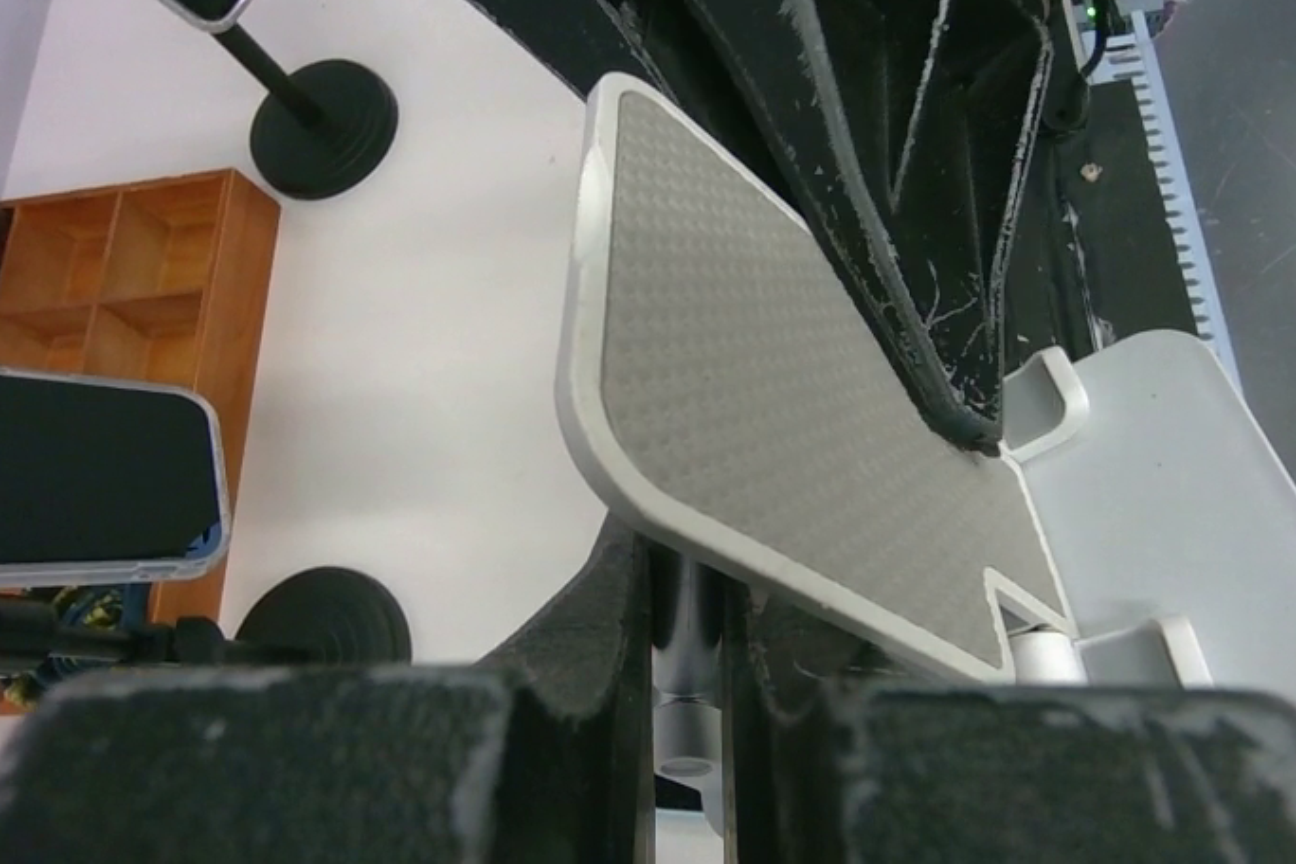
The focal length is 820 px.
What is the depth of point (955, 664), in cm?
9.0
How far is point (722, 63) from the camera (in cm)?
12.3
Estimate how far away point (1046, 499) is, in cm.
13.3
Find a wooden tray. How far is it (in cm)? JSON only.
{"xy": [131, 290], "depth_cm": 56.1}
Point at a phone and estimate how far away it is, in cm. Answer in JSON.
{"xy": [57, 489], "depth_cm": 25.5}
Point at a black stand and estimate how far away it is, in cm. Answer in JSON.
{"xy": [326, 116], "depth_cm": 58.7}
